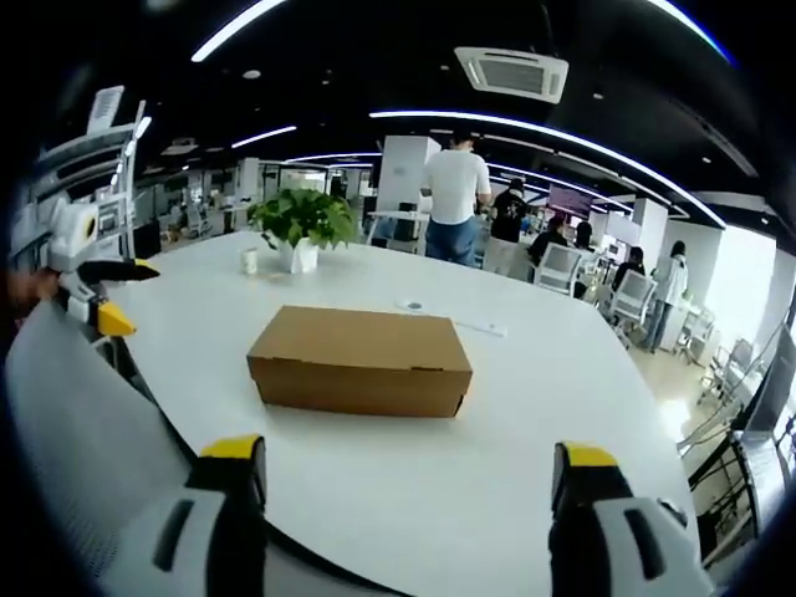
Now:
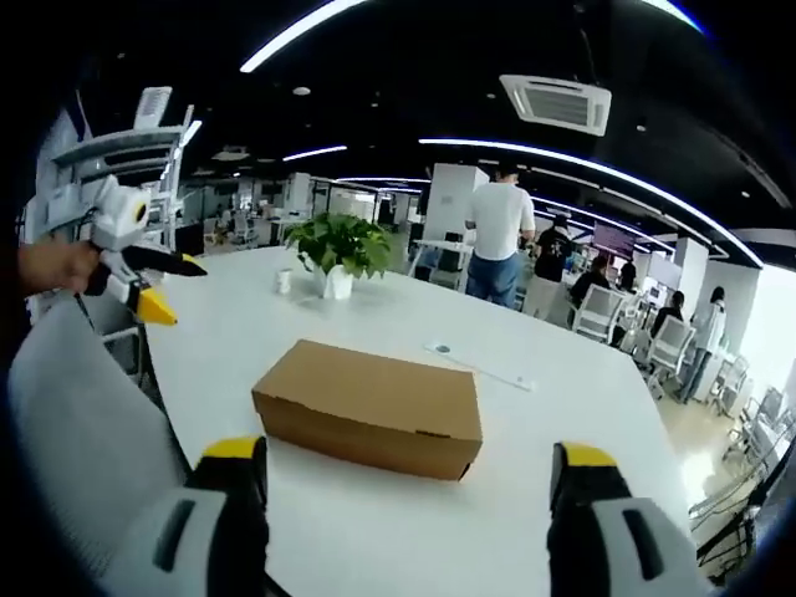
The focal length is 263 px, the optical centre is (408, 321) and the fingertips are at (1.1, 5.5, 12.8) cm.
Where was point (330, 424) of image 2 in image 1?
[325, 376]
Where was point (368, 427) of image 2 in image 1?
[363, 371]
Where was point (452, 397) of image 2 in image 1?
[436, 337]
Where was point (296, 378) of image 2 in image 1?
[288, 338]
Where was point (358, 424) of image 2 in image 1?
[354, 370]
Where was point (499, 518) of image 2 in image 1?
[497, 448]
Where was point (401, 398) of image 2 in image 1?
[390, 342]
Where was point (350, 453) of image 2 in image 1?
[344, 404]
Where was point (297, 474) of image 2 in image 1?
[295, 432]
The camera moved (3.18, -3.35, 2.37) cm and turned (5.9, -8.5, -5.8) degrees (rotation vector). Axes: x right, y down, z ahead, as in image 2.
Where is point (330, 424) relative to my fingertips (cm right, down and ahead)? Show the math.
Same point in image 1: (325, 376)
Lens distortion: too large to triangulate
Estimated depth: about 29.1 cm
Right of the camera: about -9.5 cm
Down from the camera: about 12.6 cm
Offset = (right, down, depth) - fingertips = (-9.5, 12.6, 29.1) - (1.1, 5.5, 12.8) = (-10.6, 7.1, 16.3) cm
Between the fingers? no
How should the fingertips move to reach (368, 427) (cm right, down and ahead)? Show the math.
Same point in image 1: (363, 371)
Lens distortion: too large to triangulate
Estimated depth: about 28.4 cm
Right of the camera: about -4.6 cm
Down from the camera: about 12.3 cm
Offset = (right, down, depth) - fingertips = (-4.6, 12.3, 28.4) - (1.1, 5.5, 12.8) = (-5.7, 6.8, 15.6) cm
Between the fingers? no
